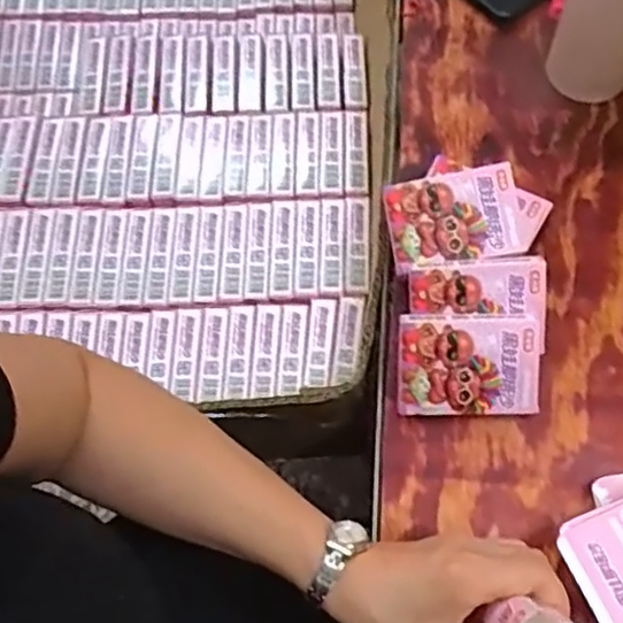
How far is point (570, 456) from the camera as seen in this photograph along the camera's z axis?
47.1 cm

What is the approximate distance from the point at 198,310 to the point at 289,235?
0.329 feet

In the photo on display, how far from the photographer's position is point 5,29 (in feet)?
2.769

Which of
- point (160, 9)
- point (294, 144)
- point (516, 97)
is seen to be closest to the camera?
point (516, 97)

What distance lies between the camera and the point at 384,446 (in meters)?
0.498

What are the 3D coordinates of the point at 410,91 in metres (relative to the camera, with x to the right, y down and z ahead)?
(0.084, -0.183, 0.598)

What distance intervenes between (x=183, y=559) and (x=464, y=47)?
0.466 meters

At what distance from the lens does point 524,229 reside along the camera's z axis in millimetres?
500

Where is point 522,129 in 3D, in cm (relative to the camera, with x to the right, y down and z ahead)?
(17.2, -14.7, 57.1)

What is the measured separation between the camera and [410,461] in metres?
0.484

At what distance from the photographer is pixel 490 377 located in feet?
1.528

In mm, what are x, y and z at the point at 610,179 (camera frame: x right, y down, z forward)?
(236, -103, 546)

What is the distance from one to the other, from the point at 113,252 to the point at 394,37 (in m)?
0.302

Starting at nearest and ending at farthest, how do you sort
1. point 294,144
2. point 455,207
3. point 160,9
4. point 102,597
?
point 102,597 < point 455,207 < point 294,144 < point 160,9

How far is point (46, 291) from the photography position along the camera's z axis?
0.621 meters

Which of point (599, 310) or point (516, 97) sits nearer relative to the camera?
point (599, 310)

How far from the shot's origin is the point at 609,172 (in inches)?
21.54

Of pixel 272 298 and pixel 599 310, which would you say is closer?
pixel 599 310

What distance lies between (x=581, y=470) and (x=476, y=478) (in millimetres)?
71

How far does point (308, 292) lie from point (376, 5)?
369 millimetres

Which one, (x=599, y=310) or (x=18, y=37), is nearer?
(x=599, y=310)

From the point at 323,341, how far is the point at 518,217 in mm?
183

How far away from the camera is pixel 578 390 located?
19.27 inches
